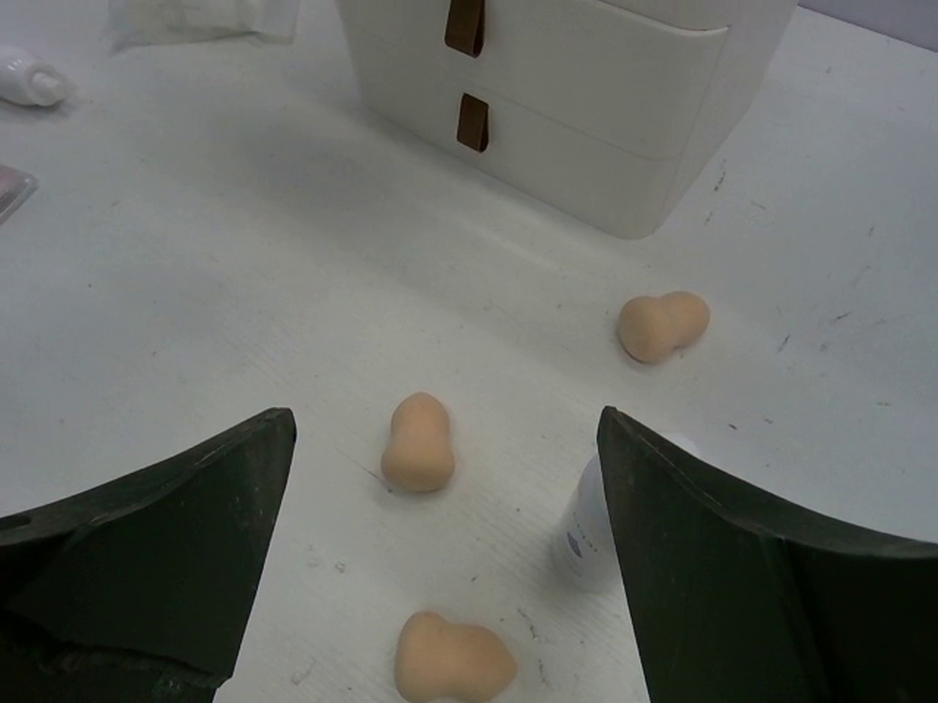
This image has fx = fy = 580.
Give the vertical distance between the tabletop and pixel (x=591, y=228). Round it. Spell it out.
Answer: zero centimetres
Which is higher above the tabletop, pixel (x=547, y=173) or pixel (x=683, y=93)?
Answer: pixel (x=683, y=93)
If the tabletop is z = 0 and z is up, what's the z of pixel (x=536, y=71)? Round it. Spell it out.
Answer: ten centimetres
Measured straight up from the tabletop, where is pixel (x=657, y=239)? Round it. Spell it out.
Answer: zero centimetres
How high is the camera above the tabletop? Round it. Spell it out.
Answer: thirty-two centimetres
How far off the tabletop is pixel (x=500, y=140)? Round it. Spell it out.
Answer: three centimetres
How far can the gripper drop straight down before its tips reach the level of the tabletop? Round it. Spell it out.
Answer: eighteen centimetres
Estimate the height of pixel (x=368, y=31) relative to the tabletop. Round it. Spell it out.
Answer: seven centimetres
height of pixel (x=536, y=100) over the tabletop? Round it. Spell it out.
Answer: eight centimetres
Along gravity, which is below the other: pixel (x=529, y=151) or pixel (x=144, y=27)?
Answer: pixel (x=144, y=27)
